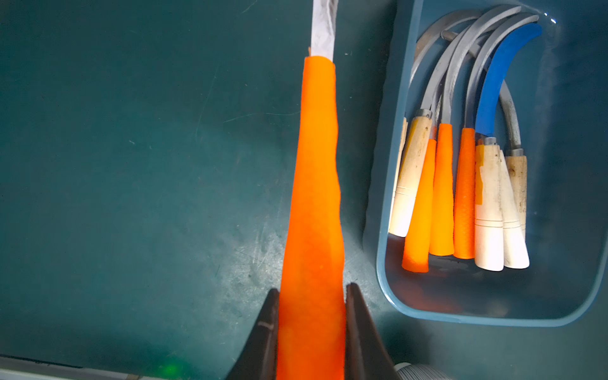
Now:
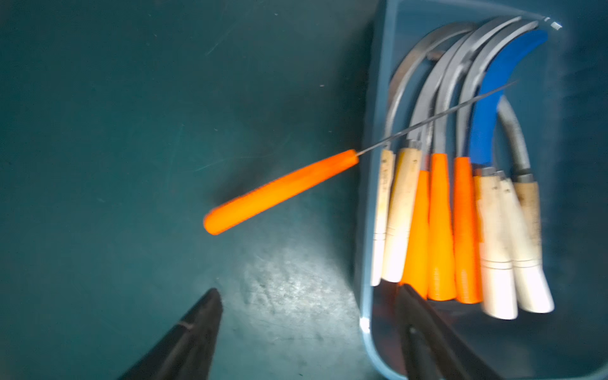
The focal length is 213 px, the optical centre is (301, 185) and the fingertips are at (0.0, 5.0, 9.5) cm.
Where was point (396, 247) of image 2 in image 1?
[405, 205]
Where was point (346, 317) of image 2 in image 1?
[353, 270]
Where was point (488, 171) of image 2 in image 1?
[490, 141]
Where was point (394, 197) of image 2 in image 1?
[405, 160]
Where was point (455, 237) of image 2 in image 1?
[456, 199]
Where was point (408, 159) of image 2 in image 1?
[421, 126]
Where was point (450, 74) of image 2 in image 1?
[459, 54]
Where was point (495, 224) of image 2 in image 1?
[494, 187]
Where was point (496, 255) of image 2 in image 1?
[492, 215]
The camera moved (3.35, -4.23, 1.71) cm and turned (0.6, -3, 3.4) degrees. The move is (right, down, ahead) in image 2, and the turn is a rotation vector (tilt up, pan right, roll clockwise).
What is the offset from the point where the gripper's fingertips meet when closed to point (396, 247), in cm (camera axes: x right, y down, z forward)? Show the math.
In image 1: (405, 205)
Lens distortion: small
With the camera's turn undone = (405, 205) rotated by (-0.6, 3, -3.4) degrees = (420, 201)
Disparity in y = 201 − 247 = -46 px
Pixels from centre = 201 − 185 = 16 px
Depth = (focal length × move down − pixels from centre × move ahead) / disparity = (213 × (-4.23) − 16 × 1.71) / (-46) = (-900.99 − 27.36) / (-46) = -928.35 / (-46) = 20.2 cm
Right of the camera ≈ 9.0 cm
Down from the camera ≈ 5.5 cm
Offset = (right, down, depth) − fingertips = (9.0, 5.5, 20.2) − (0.0, 5.0, 9.5) = (9.0, 0.5, 10.7) cm
Between the fingers? no
